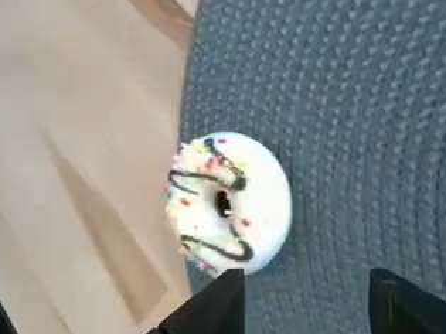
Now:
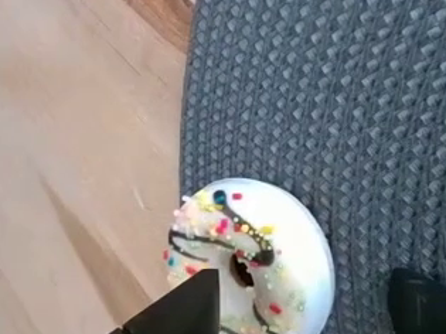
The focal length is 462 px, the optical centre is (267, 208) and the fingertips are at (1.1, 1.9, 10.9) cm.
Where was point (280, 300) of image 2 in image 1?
[250, 216]
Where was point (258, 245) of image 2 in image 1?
[235, 175]
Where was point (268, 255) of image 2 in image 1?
[242, 182]
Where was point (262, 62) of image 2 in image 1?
[246, 49]
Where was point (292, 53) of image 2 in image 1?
[268, 41]
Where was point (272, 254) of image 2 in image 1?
[245, 181]
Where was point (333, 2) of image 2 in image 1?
[295, 6]
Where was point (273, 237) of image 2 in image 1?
[246, 168]
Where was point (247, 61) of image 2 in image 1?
[234, 48]
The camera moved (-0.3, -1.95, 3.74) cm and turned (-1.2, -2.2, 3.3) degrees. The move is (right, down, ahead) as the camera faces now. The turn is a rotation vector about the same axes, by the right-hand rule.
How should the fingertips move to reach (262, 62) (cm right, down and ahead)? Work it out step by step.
In image 1: (246, 49)
Lens distortion: small
Without the rotation = (246, 49) rotated by (1.2, 2.2, -3.3) degrees = (254, 39)
Parallax in y = 39 - 62 = -23 px
Pixels from centre = 39 - 208 = -169 px
Depth = (focal length * move down - pixels from centre * move ahead) / parallax = (462 * (-1.95) - (-169) * 3.74) / (-23) = (-900.9 - (-632.06)) / (-23) = -268.84 / (-23) = 11.7 cm
Right of the camera = (x - centre x) * depth / focal length = (262 - 267) * 11.7 / 462 = -0.1 cm
Down from the camera = (y - centre y) * depth / focal length = (62 - 208) * 11.7 / 462 = -3.7 cm
Offset = (right, down, depth) - fingertips = (-0.1, -3.7, 11.7) - (1.1, 1.9, 10.9) = (-1.2, -5.6, 0.8) cm
Between the fingers? no
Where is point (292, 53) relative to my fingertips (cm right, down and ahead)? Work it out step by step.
In image 1: (268, 41)
Lens distortion: small
Without the rotation = (268, 41) rotated by (1.2, 2.2, -3.3) degrees = (276, 30)
Parallax in y = 30 - 53 = -23 px
Pixels from centre = 30 - 208 = -178 px
Depth = (focal length * move down - pixels from centre * move ahead) / parallax = (462 * (-1.95) - (-178) * 3.74) / (-23) = (-900.9 - (-665.72)) / (-23) = -235.18 / (-23) = 10.2 cm
Right of the camera = (x - centre x) * depth / focal length = (292 - 267) * 10.2 / 462 = 0.6 cm
Down from the camera = (y - centre y) * depth / focal length = (53 - 208) * 10.2 / 462 = -3.4 cm
Offset = (right, down, depth) - fingertips = (0.6, -3.4, 10.2) - (1.1, 1.9, 10.9) = (-0.5, -5.3, -0.7) cm
Between the fingers? no
